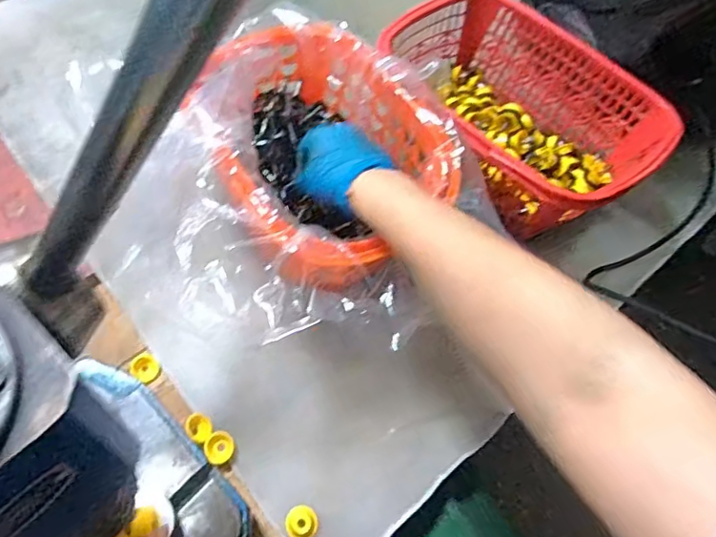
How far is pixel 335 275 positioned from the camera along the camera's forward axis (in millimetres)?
422

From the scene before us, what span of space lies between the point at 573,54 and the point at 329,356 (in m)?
0.41

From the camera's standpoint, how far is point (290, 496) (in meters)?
0.46

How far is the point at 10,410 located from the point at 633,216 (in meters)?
0.66

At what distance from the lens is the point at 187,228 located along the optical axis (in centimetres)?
40.3

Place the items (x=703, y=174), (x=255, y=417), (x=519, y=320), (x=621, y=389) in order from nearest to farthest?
1. (x=621, y=389)
2. (x=519, y=320)
3. (x=255, y=417)
4. (x=703, y=174)

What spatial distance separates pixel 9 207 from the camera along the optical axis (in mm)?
530

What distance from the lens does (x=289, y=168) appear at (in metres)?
0.56

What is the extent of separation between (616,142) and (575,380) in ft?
1.35

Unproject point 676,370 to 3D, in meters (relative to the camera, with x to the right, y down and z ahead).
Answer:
(0.153, 0.049, 0.297)

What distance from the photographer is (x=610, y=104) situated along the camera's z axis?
2.011 feet

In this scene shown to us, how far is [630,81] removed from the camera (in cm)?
58.5

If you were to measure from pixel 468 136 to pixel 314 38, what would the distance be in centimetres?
17.9

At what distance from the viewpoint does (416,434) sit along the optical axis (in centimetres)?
49.9

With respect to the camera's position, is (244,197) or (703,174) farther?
(703,174)

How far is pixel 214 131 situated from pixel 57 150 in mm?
261

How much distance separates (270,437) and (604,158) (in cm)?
47.1

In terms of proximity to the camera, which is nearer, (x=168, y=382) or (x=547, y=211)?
(x=168, y=382)

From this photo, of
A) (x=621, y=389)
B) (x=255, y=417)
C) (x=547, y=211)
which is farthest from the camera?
(x=547, y=211)

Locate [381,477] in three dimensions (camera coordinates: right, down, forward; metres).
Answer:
(0.016, 0.173, 0.480)

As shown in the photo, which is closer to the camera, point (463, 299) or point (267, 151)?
point (463, 299)

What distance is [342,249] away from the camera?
16.86 inches

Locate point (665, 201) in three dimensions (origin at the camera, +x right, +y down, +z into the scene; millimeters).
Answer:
(331, -76, 649)
